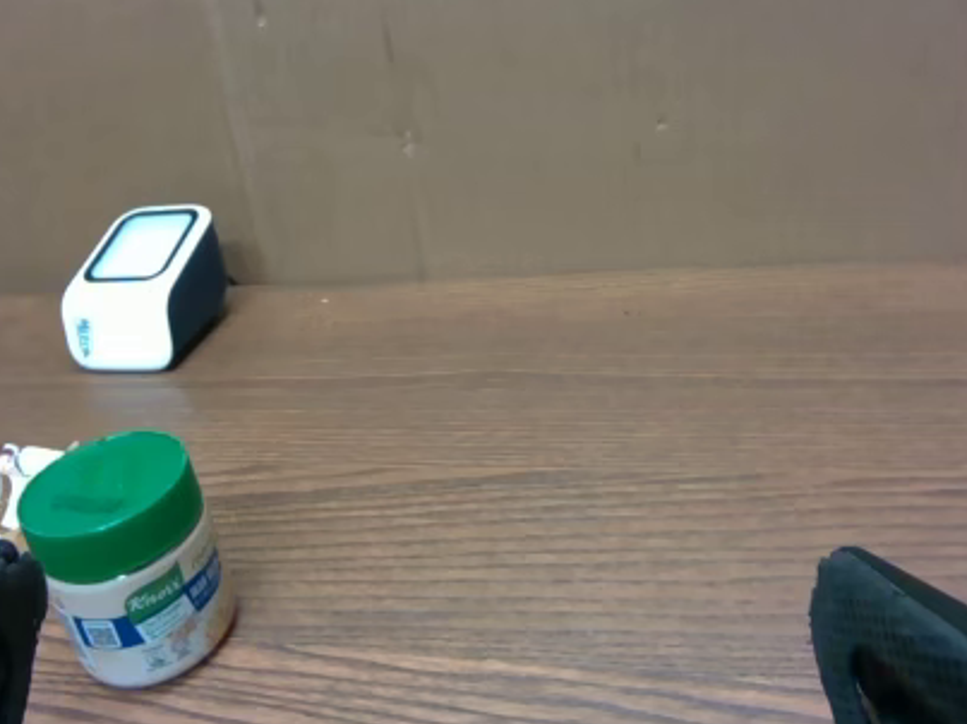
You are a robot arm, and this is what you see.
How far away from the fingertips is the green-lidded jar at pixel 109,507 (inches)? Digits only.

9.3

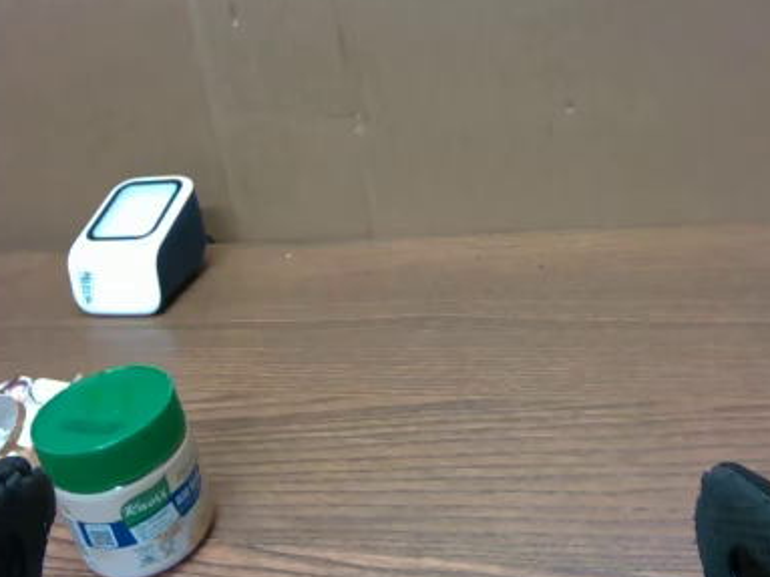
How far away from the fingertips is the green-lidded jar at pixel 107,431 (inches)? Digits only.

9.3

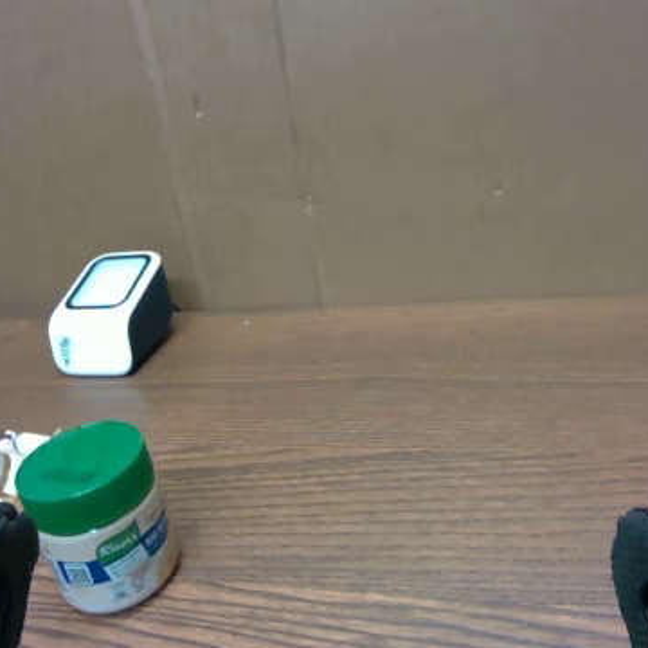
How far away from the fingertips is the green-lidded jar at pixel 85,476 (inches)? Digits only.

9.4

